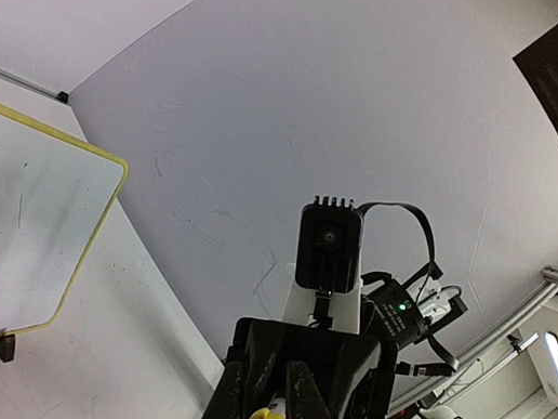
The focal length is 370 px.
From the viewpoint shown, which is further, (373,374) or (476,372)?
(476,372)

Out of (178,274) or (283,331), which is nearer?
(283,331)

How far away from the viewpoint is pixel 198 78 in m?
0.797

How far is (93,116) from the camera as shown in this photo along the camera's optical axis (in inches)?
32.25

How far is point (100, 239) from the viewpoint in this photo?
1.980 ft

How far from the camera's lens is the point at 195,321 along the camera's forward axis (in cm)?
79.6

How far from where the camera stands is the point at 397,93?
761 millimetres

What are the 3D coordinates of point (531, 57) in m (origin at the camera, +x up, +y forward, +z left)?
(0.843, 1.650, -1.464)

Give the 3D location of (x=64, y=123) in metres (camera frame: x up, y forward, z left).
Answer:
(0.187, 0.717, 0.484)

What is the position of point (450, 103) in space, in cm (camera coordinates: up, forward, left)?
(23.5, 75.0, -39.1)

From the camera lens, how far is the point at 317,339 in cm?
19.9

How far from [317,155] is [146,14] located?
20.45 inches

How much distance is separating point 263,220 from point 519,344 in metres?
2.672

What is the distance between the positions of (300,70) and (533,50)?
5.448ft

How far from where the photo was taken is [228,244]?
31.18 inches

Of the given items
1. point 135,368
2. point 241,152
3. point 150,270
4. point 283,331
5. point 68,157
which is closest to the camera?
point 283,331

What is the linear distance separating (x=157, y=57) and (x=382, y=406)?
2.805 ft

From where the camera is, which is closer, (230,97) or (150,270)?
(150,270)

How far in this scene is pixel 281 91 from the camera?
78.2 centimetres

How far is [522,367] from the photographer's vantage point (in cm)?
372.2

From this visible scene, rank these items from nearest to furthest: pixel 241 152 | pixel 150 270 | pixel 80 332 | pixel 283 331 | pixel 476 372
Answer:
pixel 283 331
pixel 80 332
pixel 150 270
pixel 241 152
pixel 476 372

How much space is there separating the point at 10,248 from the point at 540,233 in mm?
978

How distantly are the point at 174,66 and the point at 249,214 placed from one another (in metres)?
0.393
